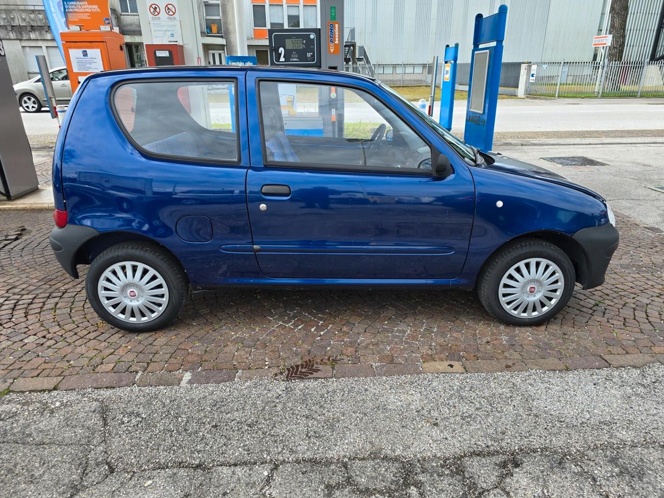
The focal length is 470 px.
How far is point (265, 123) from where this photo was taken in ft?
11.0

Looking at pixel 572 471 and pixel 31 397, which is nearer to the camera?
pixel 572 471

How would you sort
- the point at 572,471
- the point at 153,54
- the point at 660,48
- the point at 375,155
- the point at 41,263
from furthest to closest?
1. the point at 660,48
2. the point at 153,54
3. the point at 41,263
4. the point at 375,155
5. the point at 572,471

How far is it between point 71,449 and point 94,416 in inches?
9.8

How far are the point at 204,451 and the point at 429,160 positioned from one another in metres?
2.35

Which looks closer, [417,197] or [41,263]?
[417,197]

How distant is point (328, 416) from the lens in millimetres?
2717

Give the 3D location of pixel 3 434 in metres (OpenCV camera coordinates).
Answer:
(-1.82, 1.03, 2.59)

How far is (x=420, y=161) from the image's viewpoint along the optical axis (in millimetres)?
3367

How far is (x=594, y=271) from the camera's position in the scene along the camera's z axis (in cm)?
356

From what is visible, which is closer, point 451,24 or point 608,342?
point 608,342

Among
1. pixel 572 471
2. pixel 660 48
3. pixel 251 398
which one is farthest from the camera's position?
pixel 660 48

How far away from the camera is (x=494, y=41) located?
6894 mm

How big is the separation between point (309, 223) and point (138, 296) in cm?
141

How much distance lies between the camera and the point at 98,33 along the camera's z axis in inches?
308

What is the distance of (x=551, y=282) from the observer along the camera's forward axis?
3.54 metres

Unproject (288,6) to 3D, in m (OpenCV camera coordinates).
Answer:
(-3.28, -18.27, 35.11)

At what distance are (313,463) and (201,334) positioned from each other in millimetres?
1547

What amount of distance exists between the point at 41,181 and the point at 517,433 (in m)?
8.59

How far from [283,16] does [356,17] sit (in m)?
5.59

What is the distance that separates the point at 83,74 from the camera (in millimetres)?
8203

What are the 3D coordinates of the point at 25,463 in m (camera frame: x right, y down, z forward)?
(-1.57, 1.10, 2.39)

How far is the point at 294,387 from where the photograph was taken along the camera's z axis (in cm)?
296
